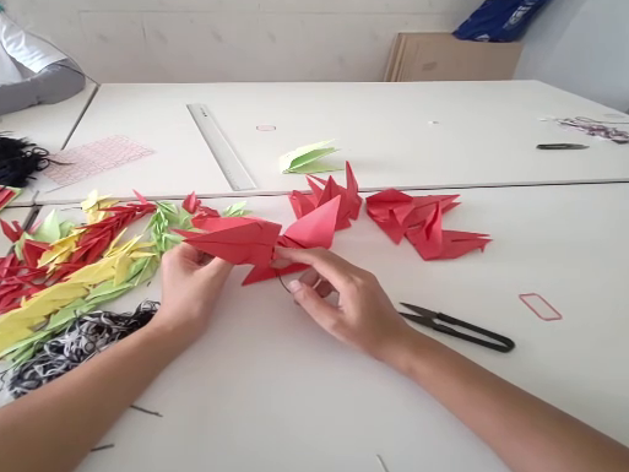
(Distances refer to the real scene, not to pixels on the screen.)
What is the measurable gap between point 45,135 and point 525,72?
84.41 inches

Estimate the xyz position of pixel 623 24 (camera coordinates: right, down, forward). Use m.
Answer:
(1.030, -0.955, 1.392)

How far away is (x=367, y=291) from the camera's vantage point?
1.160 ft

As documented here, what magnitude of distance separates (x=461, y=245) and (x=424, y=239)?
0.141 feet

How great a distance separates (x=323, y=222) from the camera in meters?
0.46

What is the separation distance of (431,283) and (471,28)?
6.735ft

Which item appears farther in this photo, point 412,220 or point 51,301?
point 412,220

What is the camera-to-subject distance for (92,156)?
1.872 ft

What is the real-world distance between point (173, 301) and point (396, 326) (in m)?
0.19

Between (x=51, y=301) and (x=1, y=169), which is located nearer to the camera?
(x=51, y=301)

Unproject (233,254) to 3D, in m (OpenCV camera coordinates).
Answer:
(-0.074, 0.022, 0.352)

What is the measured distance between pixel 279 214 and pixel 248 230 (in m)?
0.20

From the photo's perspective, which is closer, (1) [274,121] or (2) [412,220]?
(2) [412,220]

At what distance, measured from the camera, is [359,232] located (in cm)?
52.8

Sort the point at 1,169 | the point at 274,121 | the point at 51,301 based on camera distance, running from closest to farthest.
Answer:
the point at 51,301 < the point at 1,169 < the point at 274,121

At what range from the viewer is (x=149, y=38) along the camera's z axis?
151.7cm

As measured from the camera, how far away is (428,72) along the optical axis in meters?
1.92

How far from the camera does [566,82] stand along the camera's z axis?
168.2 centimetres

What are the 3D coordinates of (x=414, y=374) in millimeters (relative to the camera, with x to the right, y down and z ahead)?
(74, 141, 352)

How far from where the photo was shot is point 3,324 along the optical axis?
320 millimetres

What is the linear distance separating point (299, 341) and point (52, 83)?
0.84 metres

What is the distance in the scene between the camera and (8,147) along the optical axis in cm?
52.0

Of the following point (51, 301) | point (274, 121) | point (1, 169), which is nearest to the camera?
point (51, 301)
